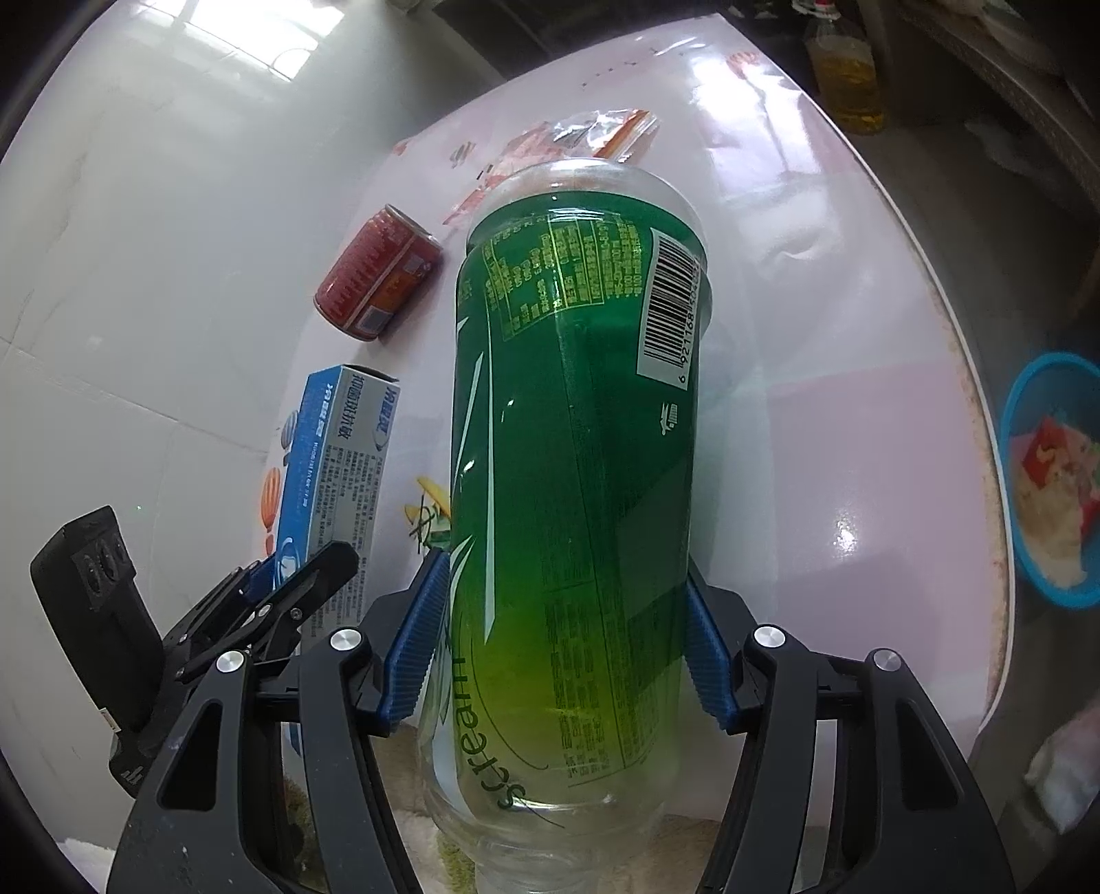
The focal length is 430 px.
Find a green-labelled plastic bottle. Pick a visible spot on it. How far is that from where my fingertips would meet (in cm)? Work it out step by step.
Where the fingertips would meet: at (566, 572), depth ≈ 12.9 cm
Green-labelled plastic bottle: at (577, 448), depth ≈ 8.4 cm
Forward = object depth − fingertip depth = 8.4 − 12.9 = -4.5 cm
Right of the fingertips ≈ 0.2 cm
Down from the fingertips ≈ -3.8 cm
Straight-line distance = √(forward² + right² + down²) = √((-4.5)² + 0.2² + (-3.8)²) = 5.9 cm
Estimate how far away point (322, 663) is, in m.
0.062
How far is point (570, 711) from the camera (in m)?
0.078
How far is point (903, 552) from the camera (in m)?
0.091
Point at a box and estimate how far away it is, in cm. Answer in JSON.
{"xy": [337, 453], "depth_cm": 17.7}
